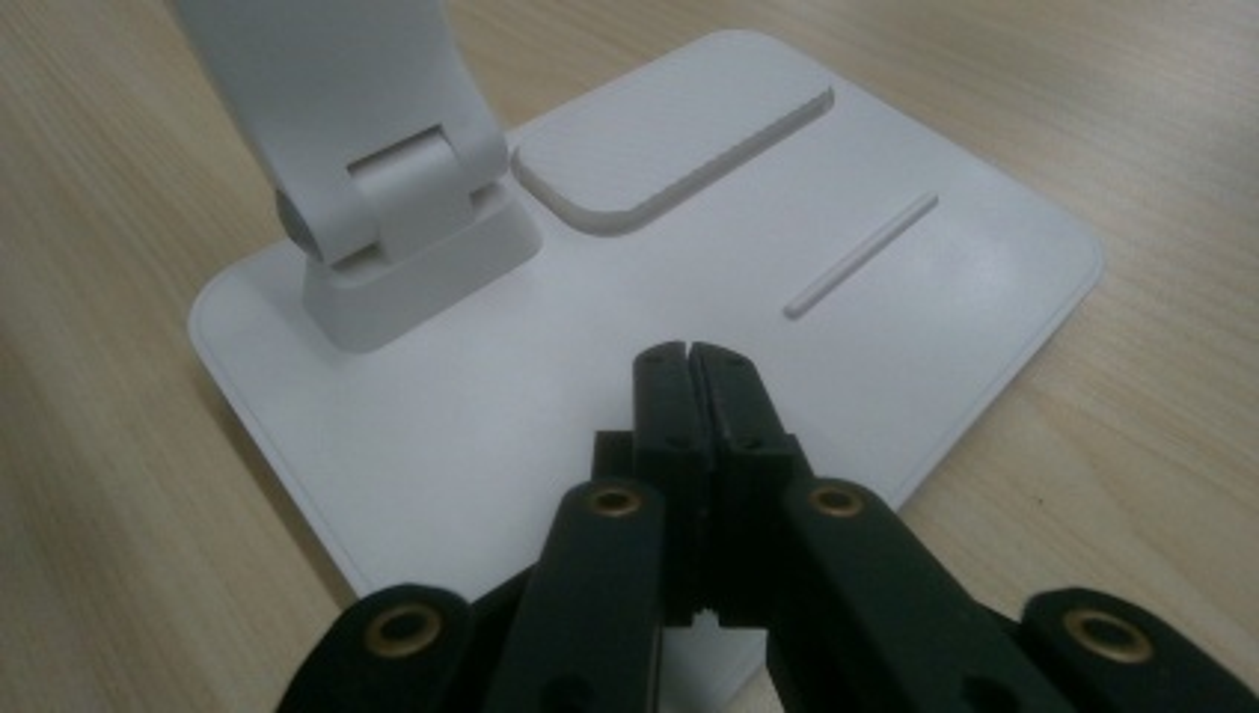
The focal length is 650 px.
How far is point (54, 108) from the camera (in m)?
0.19
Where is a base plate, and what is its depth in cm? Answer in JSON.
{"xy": [426, 438], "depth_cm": 11.3}
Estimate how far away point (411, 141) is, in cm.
11.0
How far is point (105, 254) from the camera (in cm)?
15.6
